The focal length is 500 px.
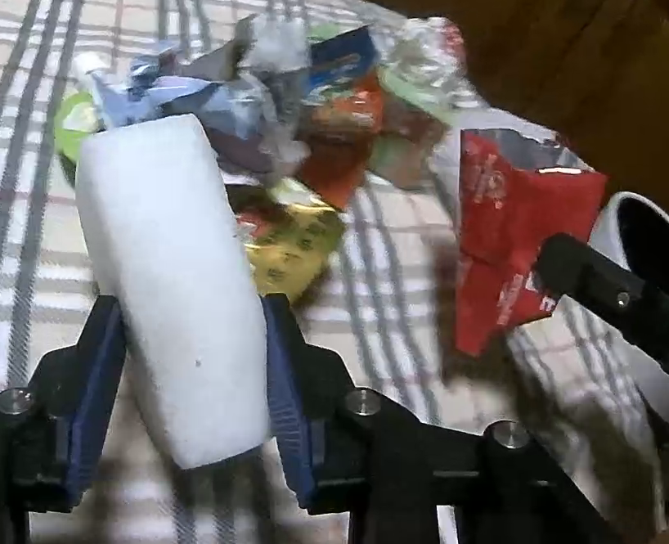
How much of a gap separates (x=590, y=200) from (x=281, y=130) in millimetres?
120

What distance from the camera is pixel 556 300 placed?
184 millimetres

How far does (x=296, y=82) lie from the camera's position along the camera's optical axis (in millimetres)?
161

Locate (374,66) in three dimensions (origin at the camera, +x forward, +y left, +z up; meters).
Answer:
(0.227, -0.022, 0.095)

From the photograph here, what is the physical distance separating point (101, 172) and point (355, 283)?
14.1 centimetres

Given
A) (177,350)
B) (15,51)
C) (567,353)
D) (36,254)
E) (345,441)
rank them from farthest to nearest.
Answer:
(567,353), (15,51), (36,254), (177,350), (345,441)

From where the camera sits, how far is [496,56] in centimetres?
70.1

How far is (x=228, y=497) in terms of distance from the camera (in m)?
0.150

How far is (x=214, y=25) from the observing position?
27.9 cm

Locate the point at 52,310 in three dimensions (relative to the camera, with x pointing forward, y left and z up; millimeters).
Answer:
(150, 92, -16)

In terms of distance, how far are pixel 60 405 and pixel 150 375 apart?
2.8 centimetres

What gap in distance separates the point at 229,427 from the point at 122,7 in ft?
0.844

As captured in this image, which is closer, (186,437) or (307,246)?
(186,437)

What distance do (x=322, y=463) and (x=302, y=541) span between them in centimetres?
9.8

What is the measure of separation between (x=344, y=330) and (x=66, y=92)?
0.542ft

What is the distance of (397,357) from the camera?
21.2 centimetres

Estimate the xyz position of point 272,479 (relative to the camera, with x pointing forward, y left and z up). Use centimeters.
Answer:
(16.0, 1.7, -7.0)

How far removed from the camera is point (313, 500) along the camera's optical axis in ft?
0.239

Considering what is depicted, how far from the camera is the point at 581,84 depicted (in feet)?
2.150

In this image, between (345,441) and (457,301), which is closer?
(345,441)

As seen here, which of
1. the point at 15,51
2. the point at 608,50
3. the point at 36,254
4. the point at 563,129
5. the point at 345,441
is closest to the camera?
the point at 345,441

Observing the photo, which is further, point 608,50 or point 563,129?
point 563,129

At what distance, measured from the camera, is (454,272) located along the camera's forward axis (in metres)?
0.255
